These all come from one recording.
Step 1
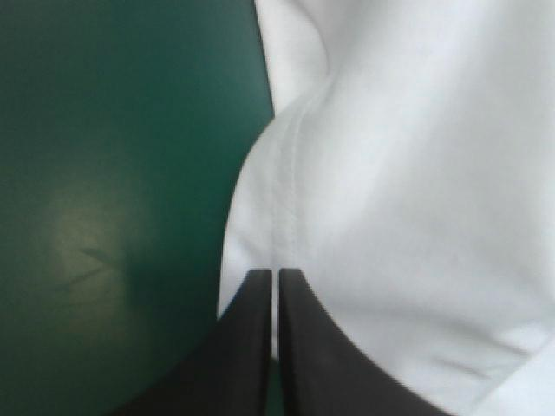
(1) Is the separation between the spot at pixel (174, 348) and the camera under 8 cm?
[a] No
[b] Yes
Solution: [a] No
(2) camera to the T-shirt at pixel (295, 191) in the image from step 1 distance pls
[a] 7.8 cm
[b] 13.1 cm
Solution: [b] 13.1 cm
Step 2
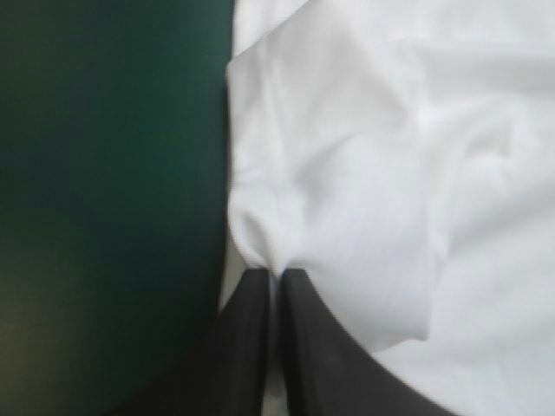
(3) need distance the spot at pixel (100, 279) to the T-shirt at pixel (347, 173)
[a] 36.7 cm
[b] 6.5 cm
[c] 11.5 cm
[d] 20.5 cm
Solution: [c] 11.5 cm
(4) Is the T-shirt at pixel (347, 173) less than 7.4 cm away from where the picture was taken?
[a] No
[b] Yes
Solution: [a] No
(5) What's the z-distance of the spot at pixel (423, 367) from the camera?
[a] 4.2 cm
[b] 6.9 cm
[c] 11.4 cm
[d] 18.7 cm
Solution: [d] 18.7 cm
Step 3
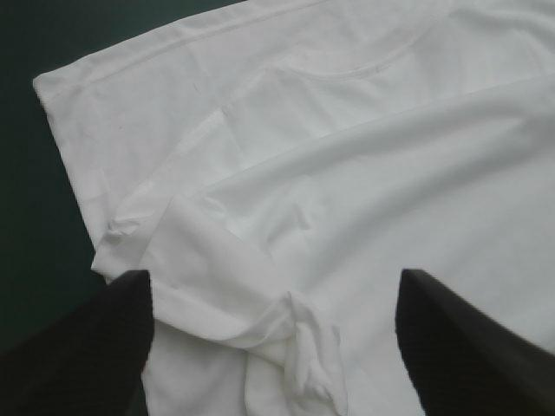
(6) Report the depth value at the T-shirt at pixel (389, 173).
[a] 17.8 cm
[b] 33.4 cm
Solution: [b] 33.4 cm
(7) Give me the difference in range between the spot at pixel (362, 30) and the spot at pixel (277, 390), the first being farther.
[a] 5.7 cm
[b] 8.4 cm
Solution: [b] 8.4 cm
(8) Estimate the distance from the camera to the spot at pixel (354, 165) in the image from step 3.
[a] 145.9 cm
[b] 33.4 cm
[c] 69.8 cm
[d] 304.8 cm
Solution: [b] 33.4 cm
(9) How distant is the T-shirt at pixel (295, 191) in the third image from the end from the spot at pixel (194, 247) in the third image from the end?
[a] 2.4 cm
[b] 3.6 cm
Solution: [b] 3.6 cm
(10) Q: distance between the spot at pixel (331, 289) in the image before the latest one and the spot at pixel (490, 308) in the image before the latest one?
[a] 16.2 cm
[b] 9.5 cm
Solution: [b] 9.5 cm
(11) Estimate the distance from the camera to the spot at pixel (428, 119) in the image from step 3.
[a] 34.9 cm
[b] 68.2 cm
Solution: [a] 34.9 cm
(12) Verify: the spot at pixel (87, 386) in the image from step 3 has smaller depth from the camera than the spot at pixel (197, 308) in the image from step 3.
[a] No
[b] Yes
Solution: [b] Yes
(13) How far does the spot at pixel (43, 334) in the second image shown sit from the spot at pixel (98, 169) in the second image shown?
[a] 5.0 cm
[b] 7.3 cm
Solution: [b] 7.3 cm
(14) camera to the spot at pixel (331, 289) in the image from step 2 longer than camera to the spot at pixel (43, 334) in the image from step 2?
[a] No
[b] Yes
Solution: [a] No
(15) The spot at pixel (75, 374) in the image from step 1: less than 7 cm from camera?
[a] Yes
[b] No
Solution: [b] No
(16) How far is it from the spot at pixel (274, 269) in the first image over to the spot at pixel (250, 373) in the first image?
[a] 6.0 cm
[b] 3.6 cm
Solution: [a] 6.0 cm
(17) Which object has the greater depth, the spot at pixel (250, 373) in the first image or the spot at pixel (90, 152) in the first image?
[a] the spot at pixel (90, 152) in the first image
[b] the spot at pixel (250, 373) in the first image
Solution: [a] the spot at pixel (90, 152) in the first image
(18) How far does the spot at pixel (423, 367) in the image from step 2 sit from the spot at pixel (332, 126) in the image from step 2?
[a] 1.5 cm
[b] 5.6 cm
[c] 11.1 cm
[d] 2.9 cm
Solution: [c] 11.1 cm
